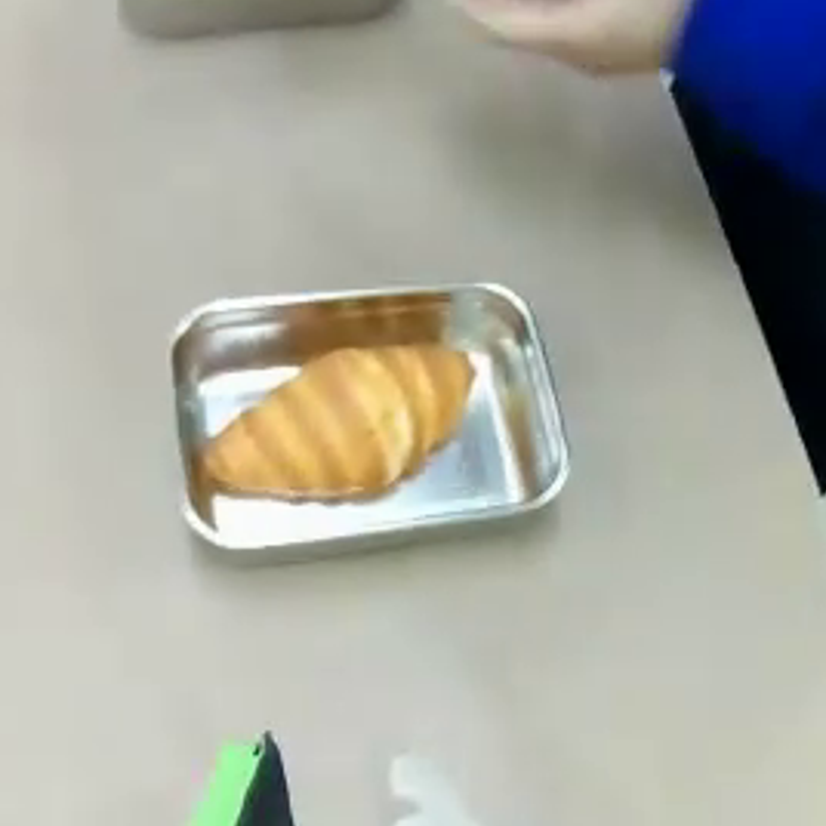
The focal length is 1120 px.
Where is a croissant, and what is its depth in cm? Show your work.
Pixel: (359, 420)
Edge pixels: (221, 431), (461, 417)
Apparent span = sqrt((461 - 221)^2 + (431 - 417)^2) = 240 px
True span ≈ 12.2 cm
Distance = focal length * true span / apparent span = 1120 * 12.2 / 240 = 56.9 cm
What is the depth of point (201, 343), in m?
0.54
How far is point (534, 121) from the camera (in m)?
0.69
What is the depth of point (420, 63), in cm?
69.2
